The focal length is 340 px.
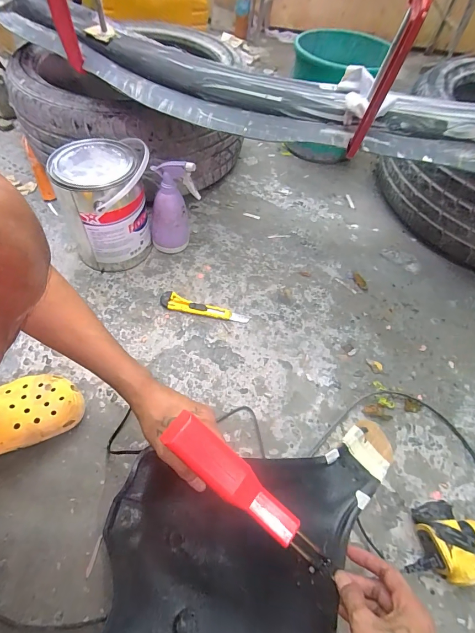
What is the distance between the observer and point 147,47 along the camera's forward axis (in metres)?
0.58

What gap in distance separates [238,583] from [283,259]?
594 mm

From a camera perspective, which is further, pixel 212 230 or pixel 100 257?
pixel 212 230

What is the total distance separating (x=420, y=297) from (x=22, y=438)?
79.5 centimetres

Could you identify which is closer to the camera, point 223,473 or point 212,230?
point 223,473

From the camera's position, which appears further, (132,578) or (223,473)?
(132,578)

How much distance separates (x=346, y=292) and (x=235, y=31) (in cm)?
171.3

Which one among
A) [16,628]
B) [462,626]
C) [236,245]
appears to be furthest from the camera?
[236,245]

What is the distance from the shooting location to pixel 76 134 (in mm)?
664

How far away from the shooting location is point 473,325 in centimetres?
73.4

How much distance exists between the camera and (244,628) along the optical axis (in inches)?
14.60

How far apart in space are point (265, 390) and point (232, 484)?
26.0cm

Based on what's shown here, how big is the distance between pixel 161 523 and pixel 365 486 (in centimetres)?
27.1

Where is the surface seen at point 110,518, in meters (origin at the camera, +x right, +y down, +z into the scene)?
(-0.172, 0.266, 0.445)

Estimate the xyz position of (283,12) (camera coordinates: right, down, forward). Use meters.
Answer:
(0.222, -1.543, 1.659)

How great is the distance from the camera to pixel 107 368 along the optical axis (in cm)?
37.8

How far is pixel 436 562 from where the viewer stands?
463 millimetres

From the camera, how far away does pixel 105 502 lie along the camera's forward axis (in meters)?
0.48

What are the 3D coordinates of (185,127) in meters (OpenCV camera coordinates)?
(-0.115, -0.405, 0.693)

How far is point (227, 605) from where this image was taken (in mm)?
390

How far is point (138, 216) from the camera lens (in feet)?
2.10

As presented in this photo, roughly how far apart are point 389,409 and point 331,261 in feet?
1.14

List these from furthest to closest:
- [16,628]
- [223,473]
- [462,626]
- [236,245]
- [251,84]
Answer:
[236,245] > [251,84] > [462,626] > [16,628] > [223,473]
